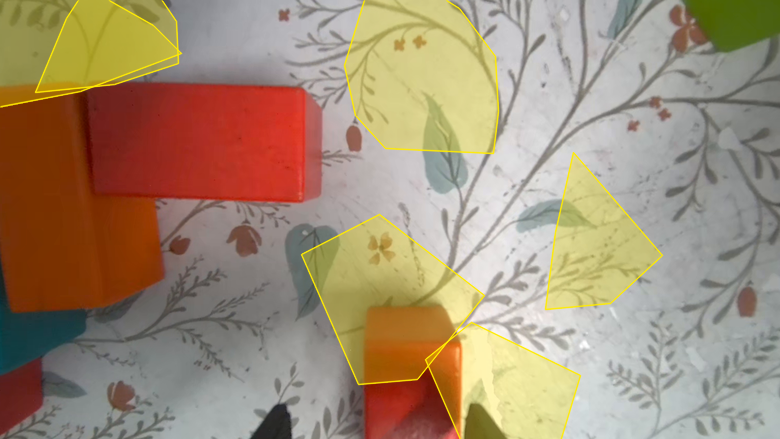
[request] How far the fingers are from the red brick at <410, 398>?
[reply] 11 millimeters
